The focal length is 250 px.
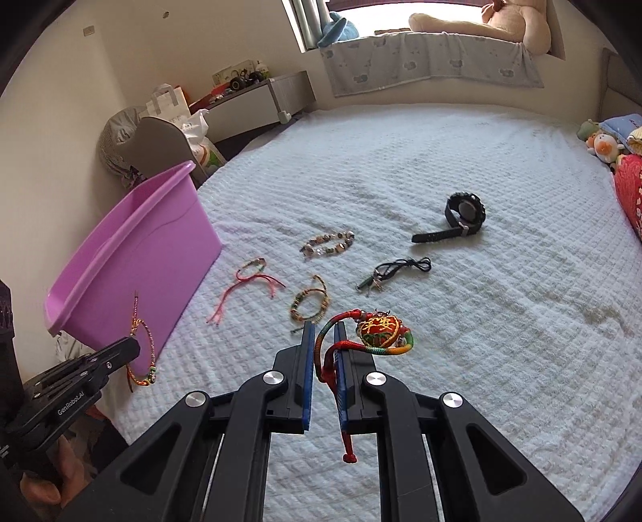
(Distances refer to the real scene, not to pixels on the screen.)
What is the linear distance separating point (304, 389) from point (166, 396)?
1.048 ft

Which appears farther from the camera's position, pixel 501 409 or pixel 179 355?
pixel 179 355

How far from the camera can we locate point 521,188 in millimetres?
365

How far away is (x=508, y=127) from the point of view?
585 mm

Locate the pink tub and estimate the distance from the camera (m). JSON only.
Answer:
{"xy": [133, 261], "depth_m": 0.266}

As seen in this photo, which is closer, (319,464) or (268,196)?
(319,464)

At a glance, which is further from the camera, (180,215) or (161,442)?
(180,215)

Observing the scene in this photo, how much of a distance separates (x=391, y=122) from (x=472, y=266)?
726 mm

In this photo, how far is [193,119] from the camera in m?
0.770

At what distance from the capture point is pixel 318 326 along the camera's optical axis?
0.295 m

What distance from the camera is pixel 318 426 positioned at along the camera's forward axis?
0.702 ft

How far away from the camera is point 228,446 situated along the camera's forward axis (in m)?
0.045

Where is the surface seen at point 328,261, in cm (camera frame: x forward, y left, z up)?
(36.8, -0.9, 1.9)

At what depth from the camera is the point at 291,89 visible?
90.1 cm

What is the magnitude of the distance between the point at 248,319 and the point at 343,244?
0.589 feet

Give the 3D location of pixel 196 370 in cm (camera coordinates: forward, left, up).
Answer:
(28.9, 17.2, -13.2)

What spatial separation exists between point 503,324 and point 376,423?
25.2 cm

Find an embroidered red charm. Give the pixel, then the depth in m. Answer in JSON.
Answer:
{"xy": [381, 331], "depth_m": 0.114}

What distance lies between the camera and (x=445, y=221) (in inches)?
14.00
